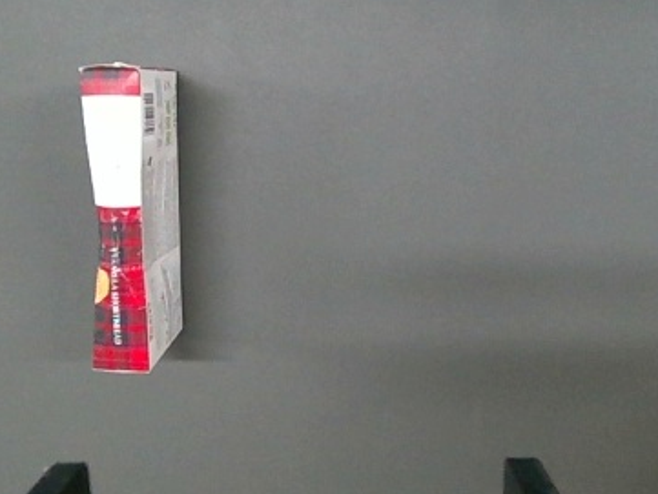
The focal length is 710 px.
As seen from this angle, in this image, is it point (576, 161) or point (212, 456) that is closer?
point (576, 161)

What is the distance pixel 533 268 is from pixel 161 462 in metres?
0.345

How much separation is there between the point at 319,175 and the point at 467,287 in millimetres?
145

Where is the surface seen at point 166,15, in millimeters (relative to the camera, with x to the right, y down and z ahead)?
(-117, -167, 510)

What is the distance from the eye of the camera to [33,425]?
589mm

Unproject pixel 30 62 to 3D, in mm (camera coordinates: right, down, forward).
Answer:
(-218, -135, 519)

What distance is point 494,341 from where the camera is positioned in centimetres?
56.6

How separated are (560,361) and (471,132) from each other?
20.1 centimetres

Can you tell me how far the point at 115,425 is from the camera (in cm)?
58.8

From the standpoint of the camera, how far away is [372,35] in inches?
20.15

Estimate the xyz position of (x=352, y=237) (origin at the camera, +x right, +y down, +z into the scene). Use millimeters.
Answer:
(19, -7, 549)

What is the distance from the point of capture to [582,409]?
0.577 m

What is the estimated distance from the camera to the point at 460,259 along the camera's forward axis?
0.551 metres

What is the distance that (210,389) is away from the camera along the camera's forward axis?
58.0 centimetres

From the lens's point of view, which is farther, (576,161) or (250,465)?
(250,465)

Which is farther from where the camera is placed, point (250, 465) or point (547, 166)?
point (250, 465)

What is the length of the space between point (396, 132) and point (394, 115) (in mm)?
12

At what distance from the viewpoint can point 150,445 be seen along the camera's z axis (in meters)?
0.593

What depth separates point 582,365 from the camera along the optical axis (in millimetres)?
569

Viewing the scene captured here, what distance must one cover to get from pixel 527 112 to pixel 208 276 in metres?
0.274

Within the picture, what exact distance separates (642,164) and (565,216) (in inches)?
2.68
